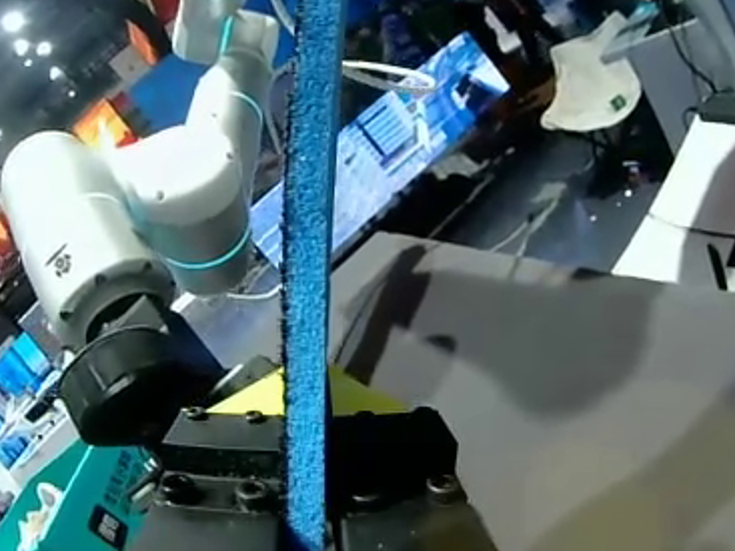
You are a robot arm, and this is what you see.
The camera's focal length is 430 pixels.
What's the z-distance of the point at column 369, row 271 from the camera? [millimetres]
roughly 810 mm
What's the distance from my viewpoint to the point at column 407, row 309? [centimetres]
roughly 58.4 cm
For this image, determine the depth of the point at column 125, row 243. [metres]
roughly 0.236 m
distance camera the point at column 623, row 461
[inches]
roughly 8.3 in
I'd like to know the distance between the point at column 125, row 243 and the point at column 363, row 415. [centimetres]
roughly 21.7 cm
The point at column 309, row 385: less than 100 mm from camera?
yes
